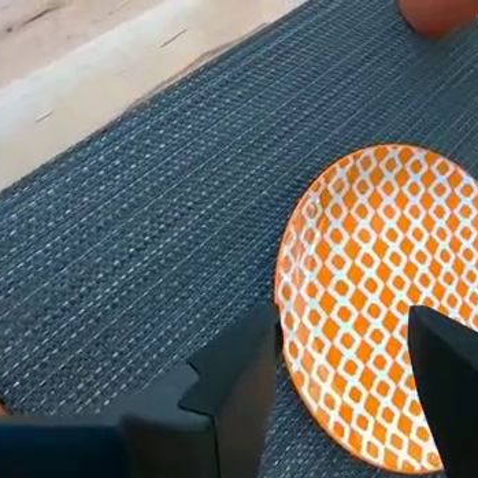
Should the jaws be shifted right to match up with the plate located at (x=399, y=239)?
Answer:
Yep
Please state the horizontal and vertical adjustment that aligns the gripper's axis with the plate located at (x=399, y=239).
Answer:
Right 58 mm, down 43 mm
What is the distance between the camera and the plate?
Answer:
311 mm
